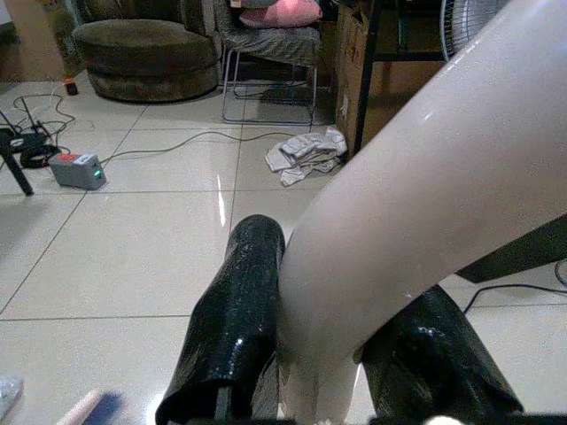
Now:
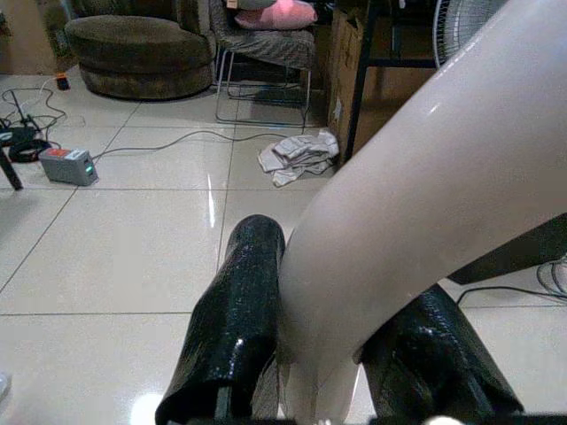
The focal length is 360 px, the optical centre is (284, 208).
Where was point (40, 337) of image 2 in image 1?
[51, 341]
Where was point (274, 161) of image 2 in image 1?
[281, 160]
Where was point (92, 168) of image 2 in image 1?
[100, 172]
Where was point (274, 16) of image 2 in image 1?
[278, 14]
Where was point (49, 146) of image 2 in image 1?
[58, 151]
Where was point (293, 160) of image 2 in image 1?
[301, 159]
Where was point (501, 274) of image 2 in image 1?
[516, 272]
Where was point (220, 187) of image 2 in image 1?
[227, 187]
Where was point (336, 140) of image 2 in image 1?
[343, 137]
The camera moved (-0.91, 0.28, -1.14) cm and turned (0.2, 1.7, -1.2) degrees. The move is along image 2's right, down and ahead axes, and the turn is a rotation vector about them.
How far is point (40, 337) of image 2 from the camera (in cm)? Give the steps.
In image 1: (51, 341)
Lens distortion: small
With the camera's turn undone = (51, 341) rotated by (-0.2, -1.7, 1.2) degrees = (32, 340)
Parallax in x = 32 - 40 = -8 px, too small to triangulate
Depth by eye ~ 77.7 cm
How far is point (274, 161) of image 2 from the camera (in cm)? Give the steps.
In image 1: (281, 160)
Lens distortion: small
With the camera's turn undone = (281, 160) rotated by (-0.2, -1.7, 1.2) degrees = (271, 161)
Parallax in x = 271 - 274 = -3 px, too small to triangulate
Depth by eye ~ 135.3 cm
